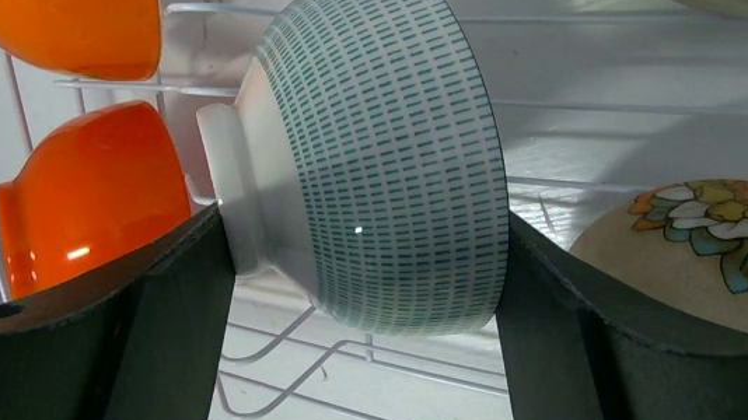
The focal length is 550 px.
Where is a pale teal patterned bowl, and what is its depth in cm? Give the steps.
Pixel: (356, 163)
Endpoints: (218, 196), (495, 127)
Span in pixels = √((495 - 218)² + (196 - 127)²) = 285 px
Real span ≈ 6.5 cm
Depth = focal length × real span / span in pixels = 550 × 6.5 / 285 = 12.5 cm
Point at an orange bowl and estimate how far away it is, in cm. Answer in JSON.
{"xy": [98, 191], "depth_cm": 20.6}
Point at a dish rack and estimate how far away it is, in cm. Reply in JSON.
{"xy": [626, 93], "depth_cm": 20.9}
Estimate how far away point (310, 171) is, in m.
0.120
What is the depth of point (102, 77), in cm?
21.5
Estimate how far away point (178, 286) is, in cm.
10.3
